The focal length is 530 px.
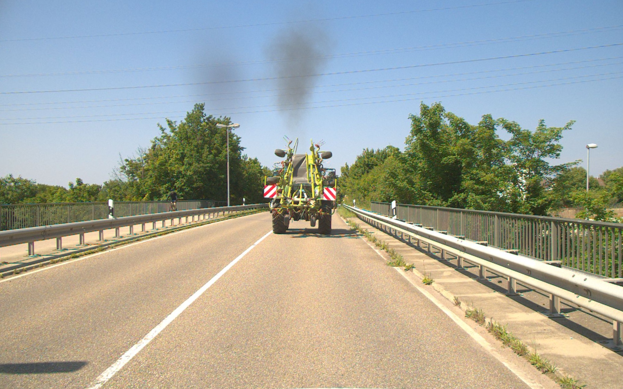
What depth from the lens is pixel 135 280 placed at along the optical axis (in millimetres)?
9610

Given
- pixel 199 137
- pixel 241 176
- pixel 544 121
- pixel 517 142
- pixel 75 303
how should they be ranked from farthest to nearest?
pixel 241 176
pixel 199 137
pixel 517 142
pixel 544 121
pixel 75 303

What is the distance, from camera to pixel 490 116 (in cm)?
2460

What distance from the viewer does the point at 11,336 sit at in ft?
19.5

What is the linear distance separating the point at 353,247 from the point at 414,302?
761 cm

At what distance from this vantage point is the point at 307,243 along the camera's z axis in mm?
16851

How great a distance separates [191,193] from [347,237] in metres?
31.0

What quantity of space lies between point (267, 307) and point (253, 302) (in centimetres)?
47

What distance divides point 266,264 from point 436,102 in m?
17.7

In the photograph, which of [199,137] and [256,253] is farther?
[199,137]

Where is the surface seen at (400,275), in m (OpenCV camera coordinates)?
(1.74, 1.50, 10.29)

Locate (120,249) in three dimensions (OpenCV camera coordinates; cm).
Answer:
(-529, 144, 1475)

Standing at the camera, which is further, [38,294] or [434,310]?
[38,294]

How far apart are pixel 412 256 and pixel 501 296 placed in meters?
5.01

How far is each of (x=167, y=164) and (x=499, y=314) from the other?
43.1 metres

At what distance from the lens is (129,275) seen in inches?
402

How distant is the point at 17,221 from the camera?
18.9m

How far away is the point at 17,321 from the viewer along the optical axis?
6525 millimetres

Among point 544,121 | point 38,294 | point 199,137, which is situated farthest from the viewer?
point 199,137

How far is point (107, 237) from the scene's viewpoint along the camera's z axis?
1806 cm

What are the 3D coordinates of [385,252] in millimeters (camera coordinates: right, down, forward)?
(1986, 1478, 14237)

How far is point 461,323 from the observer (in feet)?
21.4
